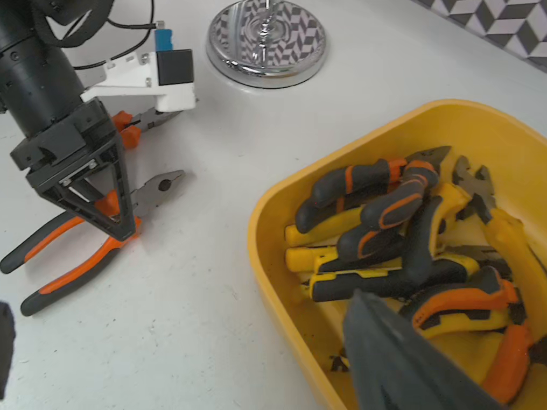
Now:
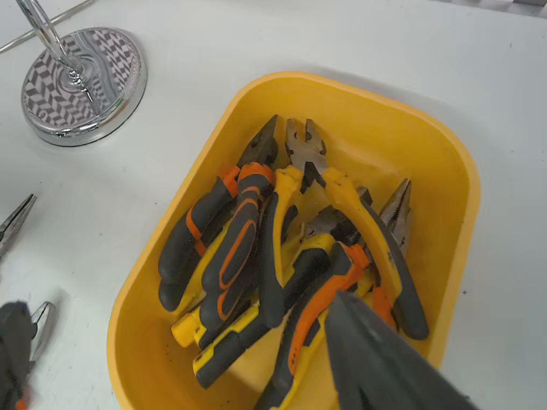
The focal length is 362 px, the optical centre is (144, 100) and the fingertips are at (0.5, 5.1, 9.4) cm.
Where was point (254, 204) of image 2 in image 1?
[422, 188]
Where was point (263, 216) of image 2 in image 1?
[424, 202]
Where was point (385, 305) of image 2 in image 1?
[524, 342]
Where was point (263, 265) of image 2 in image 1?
[416, 237]
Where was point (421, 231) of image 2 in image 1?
out of view
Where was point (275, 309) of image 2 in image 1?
[421, 275]
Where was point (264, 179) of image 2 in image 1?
[434, 177]
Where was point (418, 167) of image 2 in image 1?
out of view
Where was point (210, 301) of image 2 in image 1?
[356, 233]
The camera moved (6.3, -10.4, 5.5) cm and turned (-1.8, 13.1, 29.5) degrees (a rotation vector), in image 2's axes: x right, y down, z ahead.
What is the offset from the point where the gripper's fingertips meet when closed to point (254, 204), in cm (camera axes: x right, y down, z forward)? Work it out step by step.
Same point in image 1: (422, 188)
Lens distortion: small
Without the rotation = (422, 188) rotated by (1.8, -13.1, -29.5) degrees = (314, 57)
Parallax in y = 57 - 204 = -147 px
Pixels from centre = 57 - 100 = -43 px
Depth = (focal length × move down - pixels from centre × move ahead) / parallax = (362 × (-10.4) - (-43) × 5.5) / (-147) = (-3764.8 - (-236.5)) / (-147) = -3528.3 / (-147) = 24.0 cm
Right of the camera ≈ 7.3 cm
Down from the camera ≈ 6.4 cm
From the fingertips = (right, down, depth) - fingertips = (7.3, 6.4, 24.0) - (0.5, 5.1, 9.4) = (6.8, 1.3, 14.6) cm
If I closed now, would that point be between the fingertips? no
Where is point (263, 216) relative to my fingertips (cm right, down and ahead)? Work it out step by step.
Same point in image 1: (424, 202)
Lens distortion: small
Without the rotation = (424, 202) rotated by (1.8, -13.1, -29.5) degrees = (321, 67)
Parallax in y = 67 - 216 = -149 px
Pixels from centre = 67 - 100 = -33 px
Depth = (focal length × move down - pixels from centre × move ahead) / parallax = (362 × (-10.4) - (-33) × 5.5) / (-149) = (-3764.8 - (-181.5)) / (-149) = -3583.3 / (-149) = 24.0 cm
Right of the camera ≈ 7.8 cm
Down from the camera ≈ 7.2 cm
From the fingertips = (right, down, depth) - fingertips = (7.8, 7.2, 24.0) - (0.5, 5.1, 9.4) = (7.3, 2.1, 14.6) cm
If I closed now, would that point be between the fingertips? no
